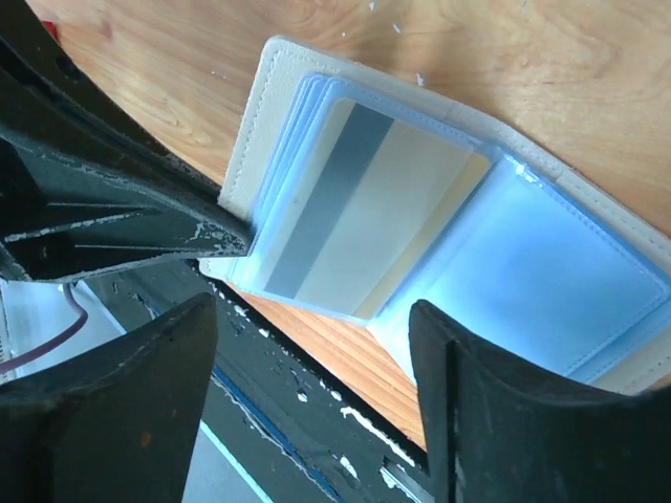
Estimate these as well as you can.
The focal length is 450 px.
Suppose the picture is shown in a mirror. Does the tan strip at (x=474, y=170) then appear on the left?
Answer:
yes
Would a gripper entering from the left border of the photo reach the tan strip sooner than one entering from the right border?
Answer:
no
